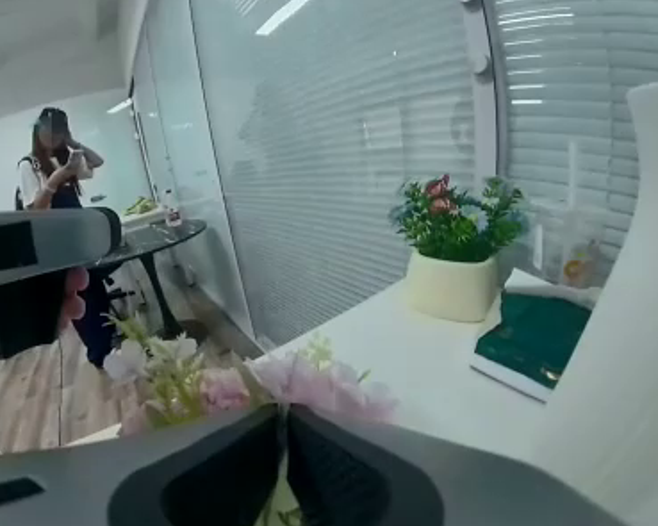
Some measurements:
If I'm looking through this camera, how far away is the person at pixel (56,157)?
approx. 102.8 cm
If you measured straight from pixel (359,209) to the person at pixel (56,157) with a ruler, what would you get?
approx. 174.1 cm
What distance is pixel (435,309) from the camera at?
approx. 35.3 cm
Which sits closer to the camera, pixel (84,327) or pixel (403,414), in this frame?
pixel (403,414)
Pixel (220,125) is less than 60 cm from camera, true? Answer yes or no.
no
depth check: pixel (359,209) vs pixel (100,403), which is farther
pixel (100,403)
What depth would a depth sensor at the camera report for pixel (359,131)?
approx. 55.5 cm
